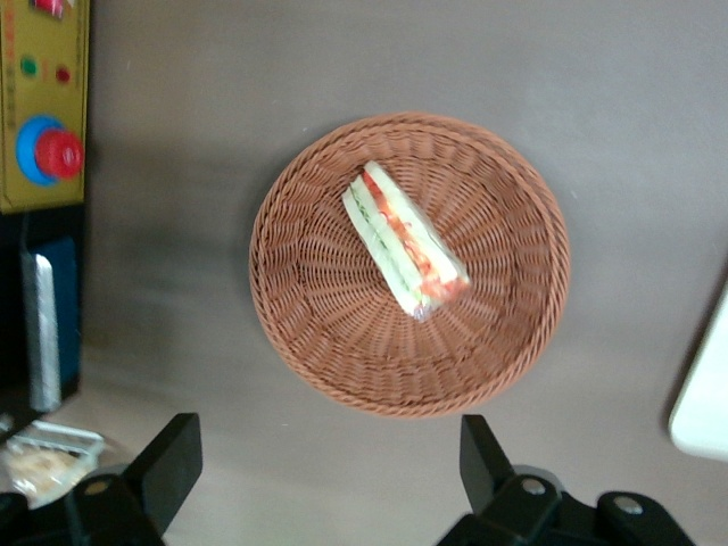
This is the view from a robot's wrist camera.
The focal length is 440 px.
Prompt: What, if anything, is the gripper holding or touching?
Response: Nothing

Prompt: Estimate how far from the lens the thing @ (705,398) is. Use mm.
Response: 473

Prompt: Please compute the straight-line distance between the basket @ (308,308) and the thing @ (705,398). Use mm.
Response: 438

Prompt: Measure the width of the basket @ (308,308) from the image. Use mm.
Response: 291

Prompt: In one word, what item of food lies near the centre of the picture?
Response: Sandwich

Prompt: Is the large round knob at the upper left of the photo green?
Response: No, the knob is red with a blue surround.

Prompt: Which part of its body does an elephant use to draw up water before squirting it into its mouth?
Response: Its trunk

